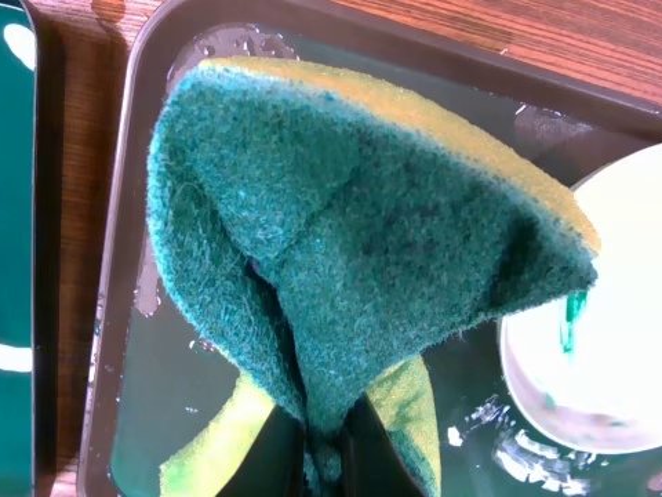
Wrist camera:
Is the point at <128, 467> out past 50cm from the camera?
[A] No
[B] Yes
[A] No
